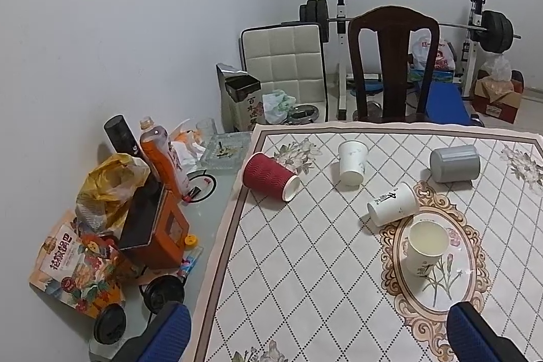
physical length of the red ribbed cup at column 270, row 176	129 mm
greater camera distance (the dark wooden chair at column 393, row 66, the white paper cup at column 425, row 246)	the dark wooden chair
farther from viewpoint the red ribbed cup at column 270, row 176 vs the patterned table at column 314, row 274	the red ribbed cup
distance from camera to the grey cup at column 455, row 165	638 mm
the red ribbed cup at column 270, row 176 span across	78 mm
